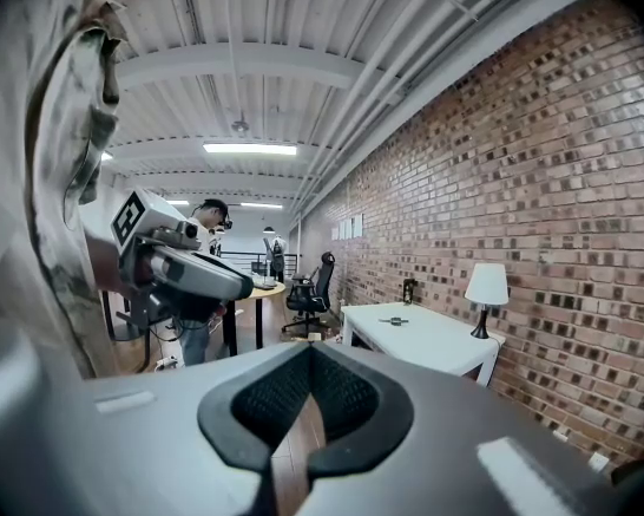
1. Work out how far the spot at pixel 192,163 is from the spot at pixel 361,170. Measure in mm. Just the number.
3469
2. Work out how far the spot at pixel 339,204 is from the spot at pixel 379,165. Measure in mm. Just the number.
1167
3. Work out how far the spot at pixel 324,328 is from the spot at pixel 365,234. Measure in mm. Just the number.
1418
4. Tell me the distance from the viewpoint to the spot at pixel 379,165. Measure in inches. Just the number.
69.1
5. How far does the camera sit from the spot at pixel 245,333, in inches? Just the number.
82.2
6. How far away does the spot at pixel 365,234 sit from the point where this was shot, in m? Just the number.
2.072
